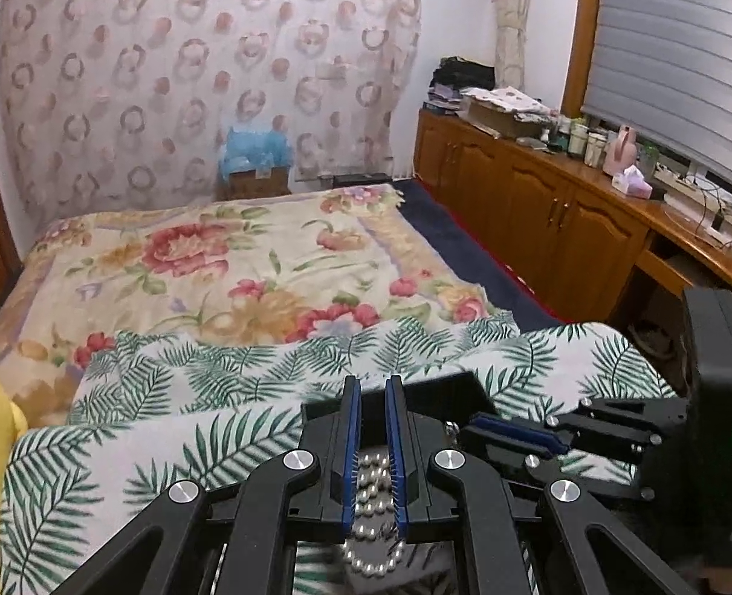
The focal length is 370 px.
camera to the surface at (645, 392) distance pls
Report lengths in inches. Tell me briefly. The surface at (645, 392) appears at a camera distance of 12.7 inches.
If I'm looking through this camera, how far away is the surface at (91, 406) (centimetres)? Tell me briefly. The camera is separated from the surface at (91, 406) by 50.6 centimetres.
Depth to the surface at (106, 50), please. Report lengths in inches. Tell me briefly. In this image, the depth of the surface at (106, 50) is roughly 45.5 inches.
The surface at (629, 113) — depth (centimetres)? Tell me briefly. The surface at (629, 113) sits 127.9 centimetres from the camera.
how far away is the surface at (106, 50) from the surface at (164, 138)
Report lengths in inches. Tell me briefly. The 3D distance between the surface at (164, 138) and the surface at (106, 50) comes to 23.9 inches.
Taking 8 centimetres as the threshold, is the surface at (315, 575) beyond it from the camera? Yes.
